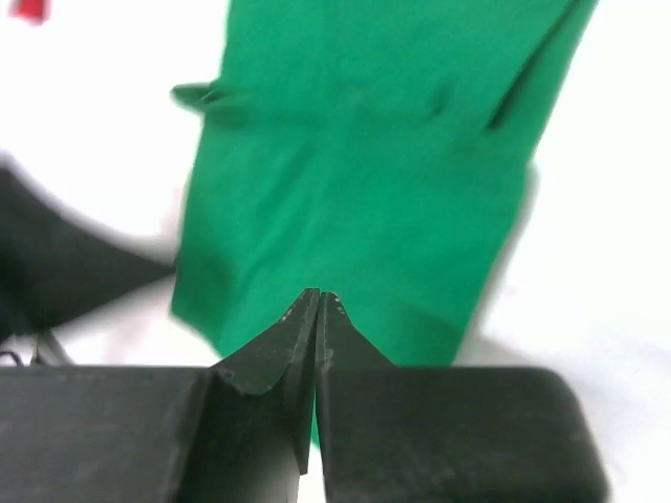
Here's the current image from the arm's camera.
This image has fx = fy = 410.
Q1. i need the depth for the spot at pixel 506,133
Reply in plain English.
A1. The depth is 18.1 cm.

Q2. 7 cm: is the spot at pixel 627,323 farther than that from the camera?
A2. yes

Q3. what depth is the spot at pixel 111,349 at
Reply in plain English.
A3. Its depth is about 43.9 cm.

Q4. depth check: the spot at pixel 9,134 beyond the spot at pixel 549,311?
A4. yes

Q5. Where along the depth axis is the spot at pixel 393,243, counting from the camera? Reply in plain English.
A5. The camera is 21.8 cm from the spot at pixel 393,243.

